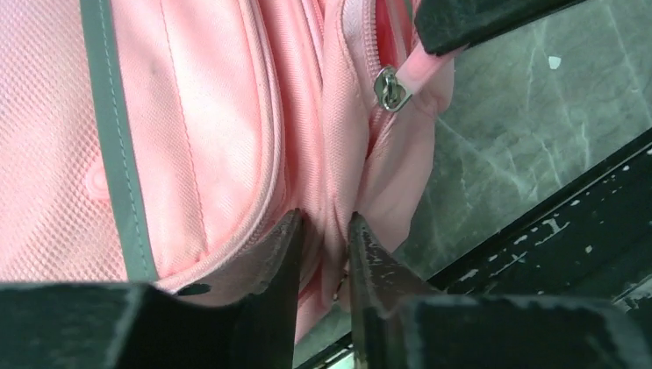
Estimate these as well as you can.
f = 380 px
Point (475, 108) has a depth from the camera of 10.1 inches.
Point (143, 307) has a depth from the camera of 1.3 inches.
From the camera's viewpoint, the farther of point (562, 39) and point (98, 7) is point (562, 39).
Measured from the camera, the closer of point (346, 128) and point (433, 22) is point (433, 22).
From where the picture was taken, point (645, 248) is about 8.9 inches away.
